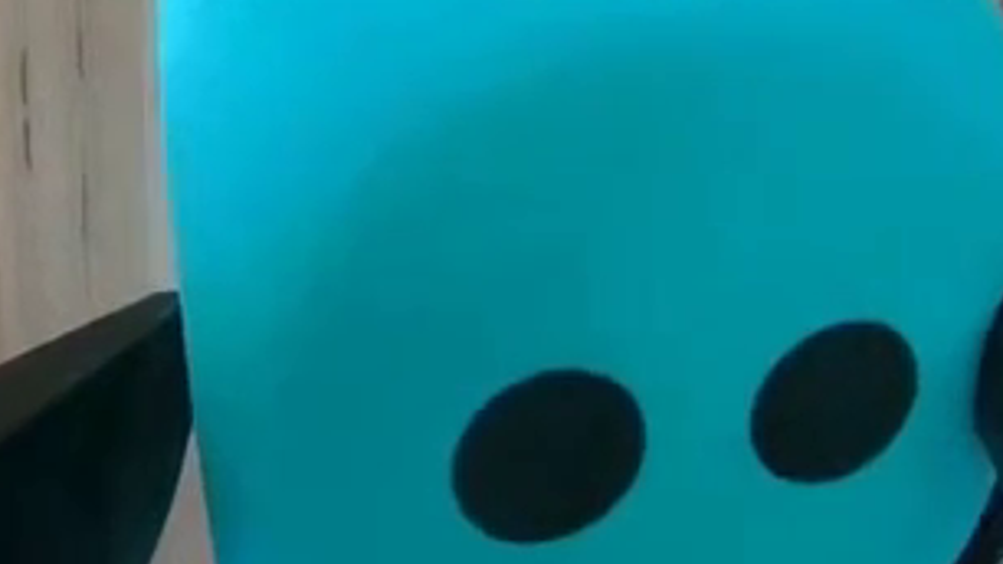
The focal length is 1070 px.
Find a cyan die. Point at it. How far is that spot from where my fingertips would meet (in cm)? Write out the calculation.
Where the fingertips would meet: at (590, 329), depth ≈ 11.0 cm
Cyan die: at (608, 149), depth ≈ 7.9 cm
Ahead = object depth - fingertip depth = 7.9 - 11.0 = -3.1 cm
Right of the fingertips ≈ -0.1 cm
Down from the fingertips ≈ -1.9 cm
Distance = sqrt(ahead^2 + right^2 + down^2) = sqrt((-3.1)^2 + (-0.1)^2 + (-1.9)^2) = 3.6 cm
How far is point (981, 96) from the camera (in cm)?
9.2
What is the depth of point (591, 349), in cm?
8.4
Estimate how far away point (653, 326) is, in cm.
8.5
